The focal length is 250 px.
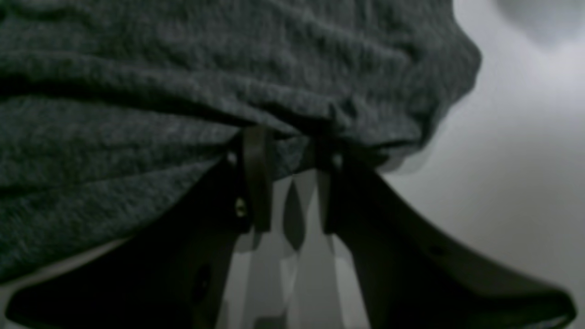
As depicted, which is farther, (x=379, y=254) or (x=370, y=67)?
(x=370, y=67)

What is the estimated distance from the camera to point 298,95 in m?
0.103

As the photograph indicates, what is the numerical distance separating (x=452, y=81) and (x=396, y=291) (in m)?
0.085

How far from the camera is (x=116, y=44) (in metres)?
0.106

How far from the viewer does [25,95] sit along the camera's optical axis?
0.342 feet

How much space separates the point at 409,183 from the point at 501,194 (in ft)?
0.131

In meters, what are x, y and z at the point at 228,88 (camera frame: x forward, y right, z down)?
(0.105, -0.027, -0.032)

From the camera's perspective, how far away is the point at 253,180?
0.084 meters

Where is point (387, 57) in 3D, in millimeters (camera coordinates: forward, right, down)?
(101, 38, -44)

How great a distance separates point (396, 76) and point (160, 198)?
0.109m

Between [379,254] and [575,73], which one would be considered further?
[575,73]

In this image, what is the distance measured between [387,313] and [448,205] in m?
0.062

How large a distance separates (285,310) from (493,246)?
93 mm

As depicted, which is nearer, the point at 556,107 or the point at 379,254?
the point at 379,254

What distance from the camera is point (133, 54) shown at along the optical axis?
0.106 metres

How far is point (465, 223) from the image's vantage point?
10.7 cm

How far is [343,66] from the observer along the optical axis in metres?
0.106

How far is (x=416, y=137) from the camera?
102 millimetres

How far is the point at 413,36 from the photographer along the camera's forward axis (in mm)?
101

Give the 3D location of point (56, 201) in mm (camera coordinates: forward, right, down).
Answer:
(102, -97, 15)

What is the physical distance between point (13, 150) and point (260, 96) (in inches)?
4.04
